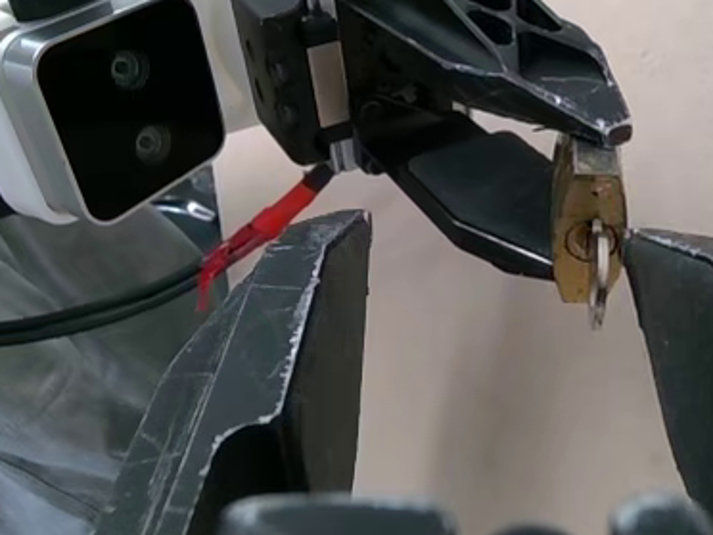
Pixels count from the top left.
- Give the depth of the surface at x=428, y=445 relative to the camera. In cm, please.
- It's 24.2cm away.
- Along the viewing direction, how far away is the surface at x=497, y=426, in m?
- Its depth is about 0.233m.
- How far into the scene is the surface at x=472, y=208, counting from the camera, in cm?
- I'd estimate 14.9cm.
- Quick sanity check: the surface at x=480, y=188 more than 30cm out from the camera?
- no
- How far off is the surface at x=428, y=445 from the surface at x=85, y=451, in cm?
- Roughly 52.2cm in a straight line.
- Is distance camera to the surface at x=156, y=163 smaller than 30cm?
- yes
